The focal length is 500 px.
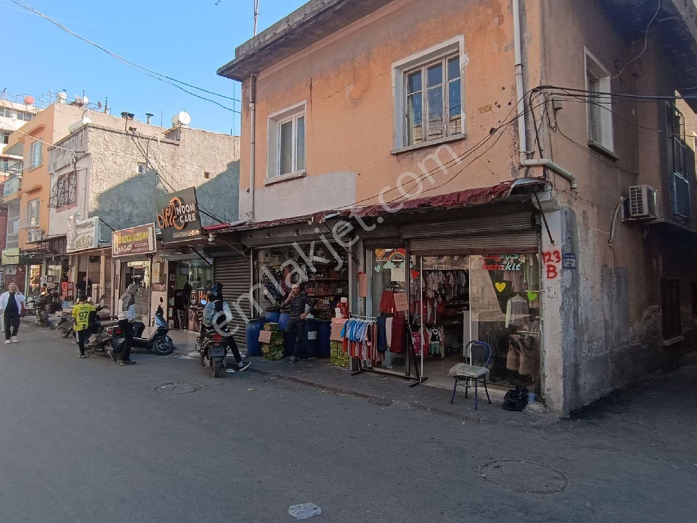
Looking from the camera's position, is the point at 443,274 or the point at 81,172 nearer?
the point at 443,274

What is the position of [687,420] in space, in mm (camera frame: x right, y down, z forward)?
(4898, 2286, 7336)

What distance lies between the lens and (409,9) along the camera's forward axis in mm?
9280

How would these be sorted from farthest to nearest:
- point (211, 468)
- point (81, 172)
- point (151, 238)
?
point (81, 172)
point (151, 238)
point (211, 468)

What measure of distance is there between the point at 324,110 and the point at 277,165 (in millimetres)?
2092

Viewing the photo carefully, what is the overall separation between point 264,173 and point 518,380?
7.68 m

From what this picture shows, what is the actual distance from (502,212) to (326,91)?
17.1 ft

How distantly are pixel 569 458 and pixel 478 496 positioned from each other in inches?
65.4

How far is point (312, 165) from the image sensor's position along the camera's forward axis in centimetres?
1109

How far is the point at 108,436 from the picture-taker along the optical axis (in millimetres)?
6031

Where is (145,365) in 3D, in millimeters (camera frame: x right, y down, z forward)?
(-4697, 2391, 11574)

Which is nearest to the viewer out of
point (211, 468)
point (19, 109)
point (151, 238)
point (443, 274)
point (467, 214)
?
point (211, 468)

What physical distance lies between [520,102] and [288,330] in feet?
23.6

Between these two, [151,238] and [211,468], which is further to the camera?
[151,238]

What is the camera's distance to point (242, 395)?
8532mm

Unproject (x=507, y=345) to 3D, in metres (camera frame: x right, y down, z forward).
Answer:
(2.65, 1.40, 8.41)

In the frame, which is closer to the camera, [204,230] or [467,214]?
[467,214]

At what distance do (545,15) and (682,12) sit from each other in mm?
4679

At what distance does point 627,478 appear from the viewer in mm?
5075

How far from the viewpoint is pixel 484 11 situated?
8094mm

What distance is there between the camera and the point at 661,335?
447 inches

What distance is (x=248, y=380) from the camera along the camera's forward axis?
32.5 ft

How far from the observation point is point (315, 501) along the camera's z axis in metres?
4.31
